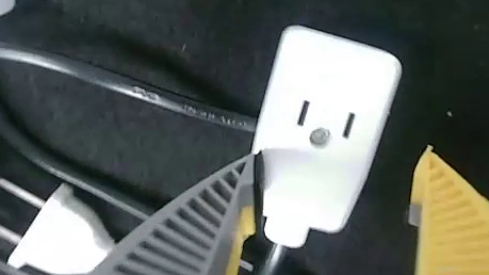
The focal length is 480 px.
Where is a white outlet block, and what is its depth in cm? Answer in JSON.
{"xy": [331, 91], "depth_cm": 12.1}
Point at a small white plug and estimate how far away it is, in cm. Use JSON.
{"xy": [66, 242], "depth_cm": 15.6}
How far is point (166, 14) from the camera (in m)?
0.143
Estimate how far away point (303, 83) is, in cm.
12.1
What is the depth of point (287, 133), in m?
0.124
